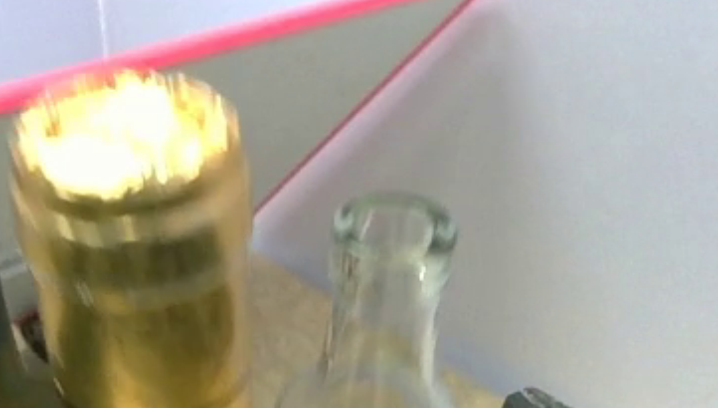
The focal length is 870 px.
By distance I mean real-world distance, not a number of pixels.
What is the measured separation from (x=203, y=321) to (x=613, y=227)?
0.365 meters

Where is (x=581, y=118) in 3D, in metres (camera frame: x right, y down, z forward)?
(0.102, -0.038, 0.429)

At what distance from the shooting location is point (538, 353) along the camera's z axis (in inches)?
19.76

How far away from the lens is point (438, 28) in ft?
1.486

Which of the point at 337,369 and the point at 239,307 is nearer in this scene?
the point at 239,307

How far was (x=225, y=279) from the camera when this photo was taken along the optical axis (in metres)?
0.101

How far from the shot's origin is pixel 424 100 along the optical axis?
1.608 ft

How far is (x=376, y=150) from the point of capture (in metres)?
0.531

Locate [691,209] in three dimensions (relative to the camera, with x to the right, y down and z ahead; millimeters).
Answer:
(146, 4, 407)

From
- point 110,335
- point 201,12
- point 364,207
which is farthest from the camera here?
point 201,12

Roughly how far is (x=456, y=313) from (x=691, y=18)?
22.2 centimetres

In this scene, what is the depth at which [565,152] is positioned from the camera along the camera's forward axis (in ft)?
1.448

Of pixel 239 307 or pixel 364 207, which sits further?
pixel 364 207

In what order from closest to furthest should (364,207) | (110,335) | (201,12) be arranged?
1. (110,335)
2. (364,207)
3. (201,12)

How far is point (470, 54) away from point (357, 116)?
0.095 metres

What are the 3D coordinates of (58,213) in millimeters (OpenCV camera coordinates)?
(-33, 1, 93)

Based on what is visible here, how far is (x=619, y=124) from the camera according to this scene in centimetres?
41.8

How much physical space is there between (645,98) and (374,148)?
173 mm

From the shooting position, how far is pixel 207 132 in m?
0.099

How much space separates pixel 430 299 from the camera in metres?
0.207

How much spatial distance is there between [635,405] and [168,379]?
0.408 m

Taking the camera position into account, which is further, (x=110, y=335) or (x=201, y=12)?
(x=201, y=12)

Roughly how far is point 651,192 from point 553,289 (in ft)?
0.270
